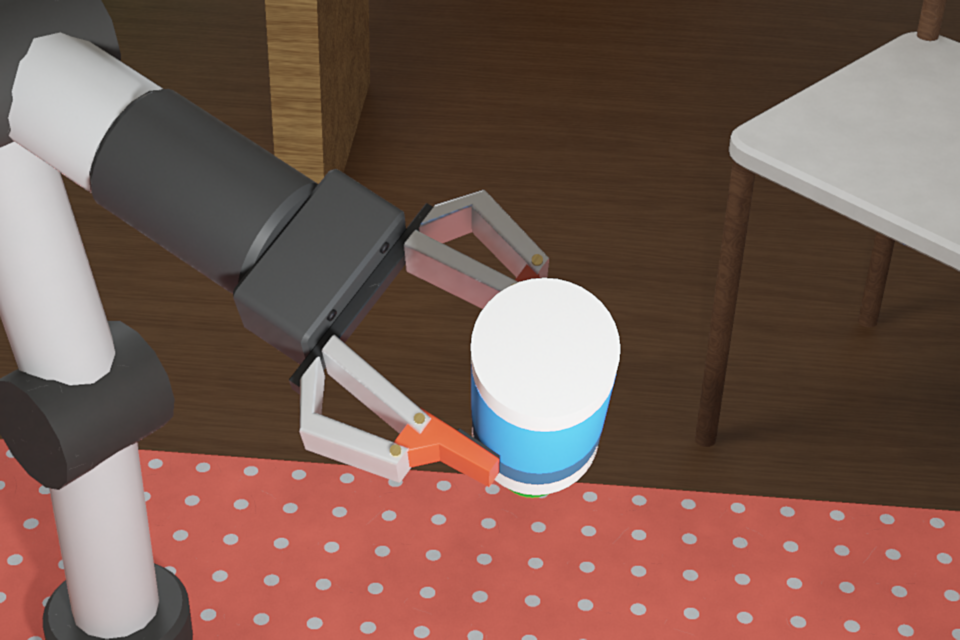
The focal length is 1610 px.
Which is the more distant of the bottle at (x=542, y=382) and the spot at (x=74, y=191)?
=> The spot at (x=74, y=191), by depth.
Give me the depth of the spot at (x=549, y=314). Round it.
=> I'd say 22 inches.
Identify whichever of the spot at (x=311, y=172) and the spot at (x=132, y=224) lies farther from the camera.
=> The spot at (x=311, y=172) sits farther back.
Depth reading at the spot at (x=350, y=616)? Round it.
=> The depth is 40 inches.
